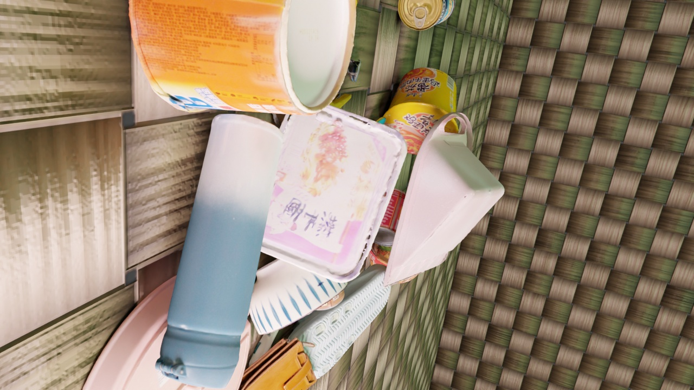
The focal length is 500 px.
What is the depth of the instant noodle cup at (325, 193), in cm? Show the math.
Edges: (356, 114), (299, 268)
Physical size across the line of sight: about 18.0 cm
Apparent size = sqrt((356 - 299)^2 + (268 - 114)^2) = 164 px
Distance from the camera = focal length * physical size / apparent size = 500 * 18.0 / 164 = 54.9 cm
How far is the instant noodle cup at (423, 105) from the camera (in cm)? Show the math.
Edges: (416, 68), (416, 154)
Physical size across the line of sight: about 15.7 cm
Apparent size = 154 - 68 = 86 px
Distance from the camera = focal length * physical size / apparent size = 500 * 15.7 / 86 = 91.3 cm
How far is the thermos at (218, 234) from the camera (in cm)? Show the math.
Edges: (253, 116), (190, 386)
Physical size across the line of sight: about 23.2 cm
Apparent size = sqrt((253 - 190)^2 + (386 - 116)^2) = 277 px
Distance from the camera = focal length * physical size / apparent size = 500 * 23.2 / 277 = 41.9 cm
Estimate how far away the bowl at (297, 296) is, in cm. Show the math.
Edges: (258, 333), (346, 283)
Physical size across the line of sight: about 11.8 cm
Apparent size = sqrt((346 - 258)^2 + (333 - 283)^2) = 101 px
Distance from the camera = focal length * physical size / apparent size = 500 * 11.8 / 101 = 58.4 cm
